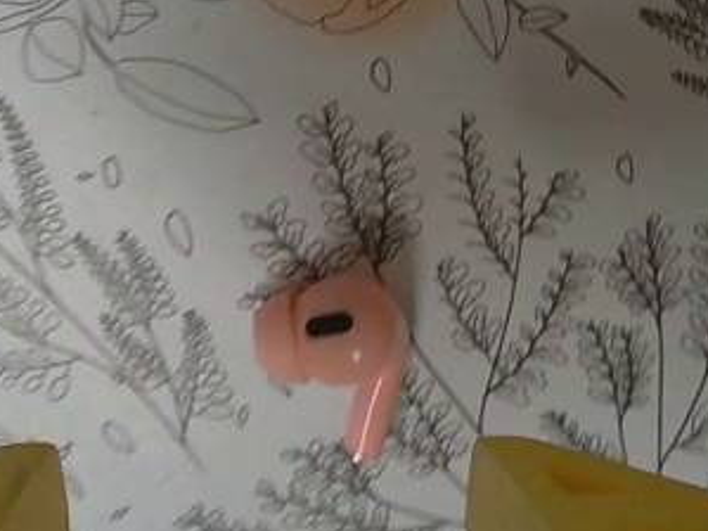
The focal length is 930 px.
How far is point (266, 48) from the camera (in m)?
0.13
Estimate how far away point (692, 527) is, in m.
0.07
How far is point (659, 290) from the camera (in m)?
0.14
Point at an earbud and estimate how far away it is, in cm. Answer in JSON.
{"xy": [335, 330], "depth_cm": 12.4}
